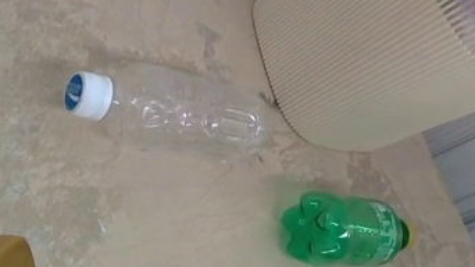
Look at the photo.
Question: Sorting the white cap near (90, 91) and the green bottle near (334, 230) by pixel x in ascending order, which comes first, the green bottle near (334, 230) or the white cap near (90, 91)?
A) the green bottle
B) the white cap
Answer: B

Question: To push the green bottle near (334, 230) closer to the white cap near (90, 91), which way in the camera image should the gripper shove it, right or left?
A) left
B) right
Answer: A

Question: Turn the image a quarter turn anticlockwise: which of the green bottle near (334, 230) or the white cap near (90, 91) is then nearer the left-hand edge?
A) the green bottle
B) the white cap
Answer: B

